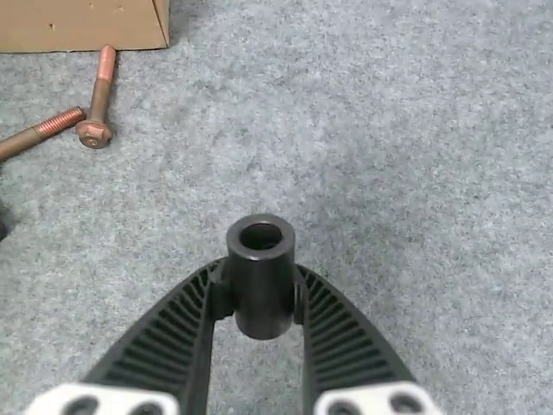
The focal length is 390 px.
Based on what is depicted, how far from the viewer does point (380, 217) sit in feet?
0.802

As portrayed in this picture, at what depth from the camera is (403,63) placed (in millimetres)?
285

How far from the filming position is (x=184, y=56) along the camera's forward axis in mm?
274

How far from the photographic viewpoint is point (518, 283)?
0.777ft

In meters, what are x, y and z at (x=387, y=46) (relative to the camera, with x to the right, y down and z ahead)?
(0.076, -0.119, 0.289)

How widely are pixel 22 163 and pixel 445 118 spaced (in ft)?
0.907

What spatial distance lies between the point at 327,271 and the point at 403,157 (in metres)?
0.093

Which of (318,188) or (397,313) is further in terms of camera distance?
(318,188)

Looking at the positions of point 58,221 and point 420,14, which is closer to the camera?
point 58,221

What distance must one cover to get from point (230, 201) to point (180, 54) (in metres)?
0.116

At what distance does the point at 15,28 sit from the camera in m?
0.243

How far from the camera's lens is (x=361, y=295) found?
0.228m

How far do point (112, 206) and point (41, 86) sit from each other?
0.102 metres

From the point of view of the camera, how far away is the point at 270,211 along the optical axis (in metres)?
0.241

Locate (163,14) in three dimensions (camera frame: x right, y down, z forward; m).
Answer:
(-0.077, -0.123, 0.249)

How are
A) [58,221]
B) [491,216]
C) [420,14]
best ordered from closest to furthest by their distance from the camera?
[58,221], [491,216], [420,14]

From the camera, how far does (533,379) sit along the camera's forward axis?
218 millimetres
